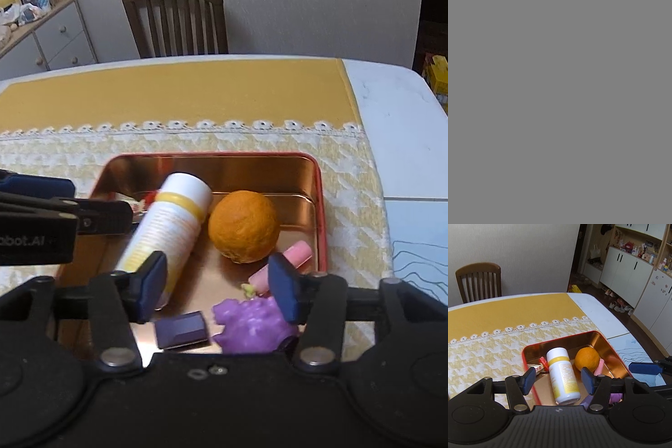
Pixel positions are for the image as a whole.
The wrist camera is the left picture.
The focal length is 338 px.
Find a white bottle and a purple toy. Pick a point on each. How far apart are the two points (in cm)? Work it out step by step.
White bottle: at (167, 230), depth ≈ 24.6 cm
Purple toy: at (253, 325), depth ≈ 18.4 cm
Difference across the image ≈ 7.5 cm
Depth difference = 24.6 − 18.4 = 6.2 cm
Straight-line distance = √(difference across the image² + depth difference²) = √(7.5² + 6.2²) = 9.7 cm
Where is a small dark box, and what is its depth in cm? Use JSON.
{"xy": [180, 330], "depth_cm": 21.8}
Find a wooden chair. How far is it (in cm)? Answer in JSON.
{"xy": [177, 17], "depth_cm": 108.5}
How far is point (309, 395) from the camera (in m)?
0.047
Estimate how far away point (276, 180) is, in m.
0.288
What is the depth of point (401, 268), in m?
0.248
